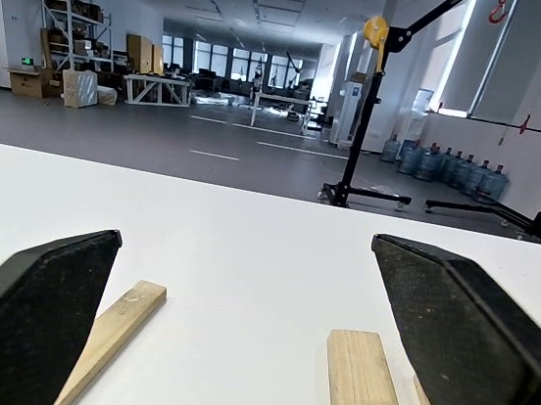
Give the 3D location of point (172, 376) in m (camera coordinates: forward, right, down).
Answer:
(0.186, -0.064, 0.113)

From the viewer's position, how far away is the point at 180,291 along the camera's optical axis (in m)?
0.259

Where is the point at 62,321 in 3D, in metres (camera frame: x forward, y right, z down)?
(0.068, -0.050, 0.029)

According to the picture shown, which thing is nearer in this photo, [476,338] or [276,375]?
[476,338]

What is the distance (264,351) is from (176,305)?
8.2cm

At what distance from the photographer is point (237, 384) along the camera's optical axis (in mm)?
191

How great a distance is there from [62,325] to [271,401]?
161mm

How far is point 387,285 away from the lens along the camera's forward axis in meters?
0.093

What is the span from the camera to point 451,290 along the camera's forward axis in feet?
0.217

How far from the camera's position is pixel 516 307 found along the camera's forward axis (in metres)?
0.060

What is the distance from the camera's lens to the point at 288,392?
19.4 cm

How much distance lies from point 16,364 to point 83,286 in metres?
0.024

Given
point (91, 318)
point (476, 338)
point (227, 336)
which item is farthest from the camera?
point (227, 336)

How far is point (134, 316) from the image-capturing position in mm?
213

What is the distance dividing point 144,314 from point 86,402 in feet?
0.221

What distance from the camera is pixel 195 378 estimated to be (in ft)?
0.619

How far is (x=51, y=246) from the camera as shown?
7.1 cm

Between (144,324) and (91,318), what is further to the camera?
(144,324)

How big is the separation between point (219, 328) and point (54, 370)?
0.176 metres

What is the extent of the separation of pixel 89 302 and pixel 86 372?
0.129 metres

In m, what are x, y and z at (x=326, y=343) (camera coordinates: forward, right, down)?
(0.229, 0.044, 0.110)

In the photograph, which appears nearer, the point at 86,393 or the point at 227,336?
the point at 86,393

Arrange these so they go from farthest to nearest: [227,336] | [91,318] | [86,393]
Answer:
[227,336] → [86,393] → [91,318]
